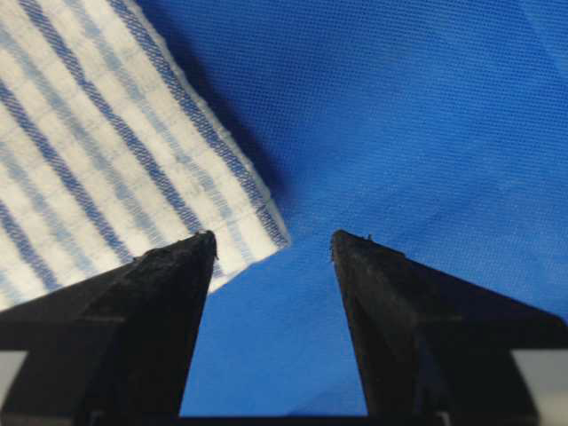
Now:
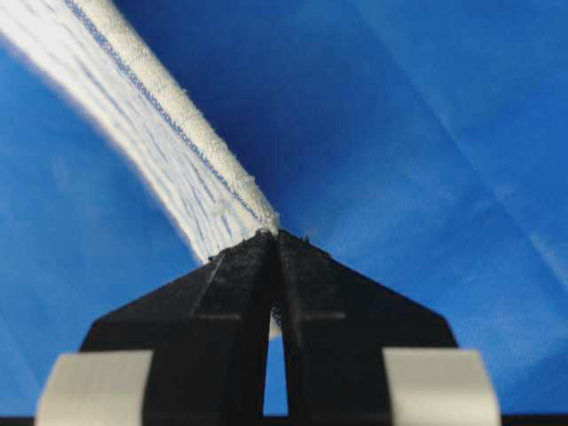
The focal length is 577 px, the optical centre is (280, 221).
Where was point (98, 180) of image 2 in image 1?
out of view
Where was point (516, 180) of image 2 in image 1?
out of view
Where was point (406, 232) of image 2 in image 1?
[435, 132]
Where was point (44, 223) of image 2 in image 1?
out of view
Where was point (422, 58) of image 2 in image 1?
out of view
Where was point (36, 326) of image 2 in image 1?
out of view
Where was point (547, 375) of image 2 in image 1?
out of view
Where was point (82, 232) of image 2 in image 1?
out of view
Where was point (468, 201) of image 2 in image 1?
[524, 90]
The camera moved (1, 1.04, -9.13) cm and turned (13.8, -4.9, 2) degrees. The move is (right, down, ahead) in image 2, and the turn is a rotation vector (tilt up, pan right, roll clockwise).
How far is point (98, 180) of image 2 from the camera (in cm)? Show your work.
Match in image 1: out of view, so can't triangulate
Estimated depth ~ 31.0 cm
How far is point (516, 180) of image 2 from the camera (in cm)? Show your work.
Match in image 1: out of view, so can't triangulate
Estimated depth ~ 30.8 cm
